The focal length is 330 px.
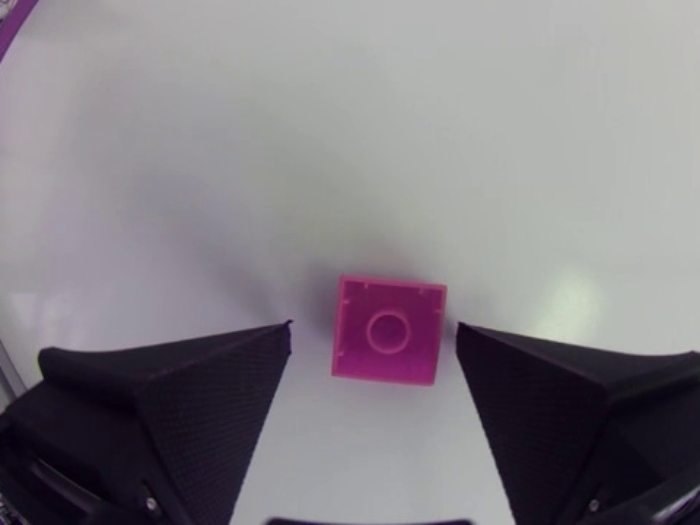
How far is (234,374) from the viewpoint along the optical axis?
72mm

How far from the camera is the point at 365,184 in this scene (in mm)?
118

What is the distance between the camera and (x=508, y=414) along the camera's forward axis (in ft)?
0.231

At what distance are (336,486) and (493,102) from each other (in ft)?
0.564

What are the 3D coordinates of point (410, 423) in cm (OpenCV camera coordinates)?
(2.2, 6.2, 11.5)

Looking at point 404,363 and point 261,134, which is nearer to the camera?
point 404,363

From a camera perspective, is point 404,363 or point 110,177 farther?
point 110,177

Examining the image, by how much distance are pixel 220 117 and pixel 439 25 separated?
0.104 metres

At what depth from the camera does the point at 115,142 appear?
0.441 ft

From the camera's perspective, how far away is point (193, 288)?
0.126m

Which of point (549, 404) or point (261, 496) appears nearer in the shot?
point (549, 404)

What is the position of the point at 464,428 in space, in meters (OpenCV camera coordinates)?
(0.043, 0.066, 0.113)

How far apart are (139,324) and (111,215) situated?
0.182ft

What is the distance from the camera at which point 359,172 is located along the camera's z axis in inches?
4.67

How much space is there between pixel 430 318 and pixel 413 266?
2.2cm

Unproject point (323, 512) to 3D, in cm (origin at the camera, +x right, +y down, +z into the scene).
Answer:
(-1.5, 11.4, 11.9)

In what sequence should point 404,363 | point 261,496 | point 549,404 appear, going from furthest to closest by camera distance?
1. point 261,496
2. point 404,363
3. point 549,404

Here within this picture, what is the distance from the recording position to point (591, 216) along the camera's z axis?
0.352 feet

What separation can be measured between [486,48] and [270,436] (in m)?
0.188

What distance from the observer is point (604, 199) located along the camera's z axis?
0.349 ft

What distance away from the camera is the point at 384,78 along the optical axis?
0.386 feet

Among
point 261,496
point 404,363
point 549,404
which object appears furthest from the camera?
point 261,496

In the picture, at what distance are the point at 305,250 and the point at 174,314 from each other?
0.066m
